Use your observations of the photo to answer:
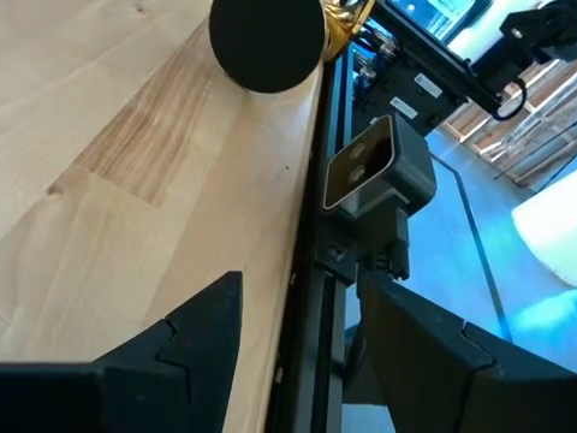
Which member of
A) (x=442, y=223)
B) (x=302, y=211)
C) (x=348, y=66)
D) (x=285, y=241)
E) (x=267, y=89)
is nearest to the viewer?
(x=285, y=241)

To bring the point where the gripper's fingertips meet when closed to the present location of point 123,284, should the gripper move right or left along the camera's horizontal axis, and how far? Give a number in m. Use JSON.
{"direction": "left", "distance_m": 0.057}

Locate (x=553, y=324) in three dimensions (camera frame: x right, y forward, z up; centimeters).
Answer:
(161.3, 245.2, -65.7)

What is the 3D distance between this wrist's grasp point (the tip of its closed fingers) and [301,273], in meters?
0.066

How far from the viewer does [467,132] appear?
3502mm

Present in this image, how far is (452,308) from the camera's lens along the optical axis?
1890 millimetres

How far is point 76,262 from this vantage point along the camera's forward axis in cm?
11.8

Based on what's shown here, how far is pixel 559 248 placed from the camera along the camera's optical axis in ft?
9.298

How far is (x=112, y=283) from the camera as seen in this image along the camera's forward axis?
0.121 m

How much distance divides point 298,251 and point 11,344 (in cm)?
11.9

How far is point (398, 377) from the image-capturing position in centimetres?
8.3

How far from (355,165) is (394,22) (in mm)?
437

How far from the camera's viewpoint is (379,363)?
93 millimetres

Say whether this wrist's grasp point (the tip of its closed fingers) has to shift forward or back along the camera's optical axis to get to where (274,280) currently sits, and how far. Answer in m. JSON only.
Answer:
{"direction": "forward", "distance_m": 0.055}

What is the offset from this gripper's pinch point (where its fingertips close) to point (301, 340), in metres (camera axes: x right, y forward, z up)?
(0.001, 0.041, -0.028)

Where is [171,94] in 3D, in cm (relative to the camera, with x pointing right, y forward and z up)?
(-6.0, 19.5, 6.2)

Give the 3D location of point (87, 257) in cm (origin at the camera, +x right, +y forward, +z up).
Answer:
(-6.5, 12.1, -1.3)

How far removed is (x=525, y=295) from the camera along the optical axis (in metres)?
2.465

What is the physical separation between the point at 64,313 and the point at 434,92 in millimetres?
583

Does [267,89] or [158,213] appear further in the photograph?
[267,89]

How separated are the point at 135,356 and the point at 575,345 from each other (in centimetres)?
304.4

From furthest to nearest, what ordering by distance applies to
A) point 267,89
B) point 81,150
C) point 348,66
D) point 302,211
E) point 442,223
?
point 442,223 → point 348,66 → point 267,89 → point 302,211 → point 81,150

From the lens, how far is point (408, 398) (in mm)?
79

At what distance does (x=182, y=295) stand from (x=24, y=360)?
50mm

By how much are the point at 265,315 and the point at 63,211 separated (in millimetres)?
82

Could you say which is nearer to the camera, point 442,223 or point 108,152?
point 108,152

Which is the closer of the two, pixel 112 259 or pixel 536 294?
pixel 112 259
